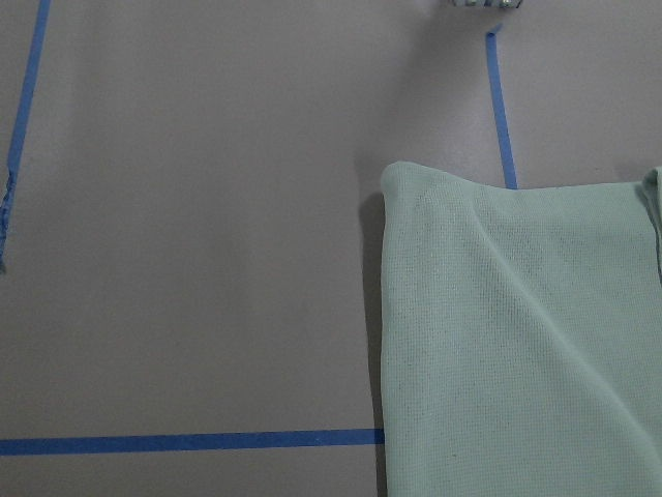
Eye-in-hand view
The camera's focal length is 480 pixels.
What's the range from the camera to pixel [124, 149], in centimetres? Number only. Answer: 38.2
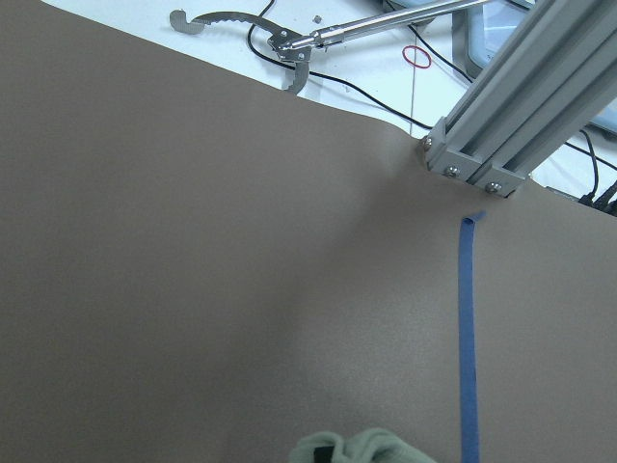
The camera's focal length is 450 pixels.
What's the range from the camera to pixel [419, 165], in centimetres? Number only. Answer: 31.2
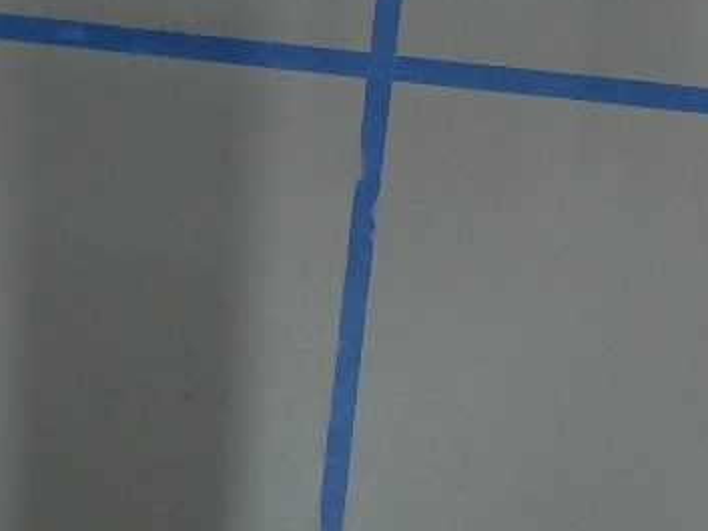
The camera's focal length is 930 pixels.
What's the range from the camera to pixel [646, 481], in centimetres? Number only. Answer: 37.7
